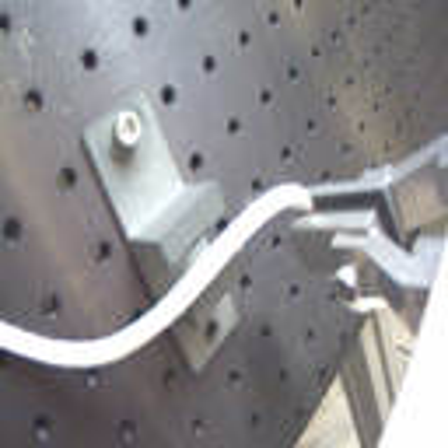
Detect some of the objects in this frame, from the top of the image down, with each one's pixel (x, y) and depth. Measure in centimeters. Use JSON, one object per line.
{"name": "silver metal bolt", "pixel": [127, 127], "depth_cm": 13.2}
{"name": "gray metal bracket", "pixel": [166, 222], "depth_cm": 12.6}

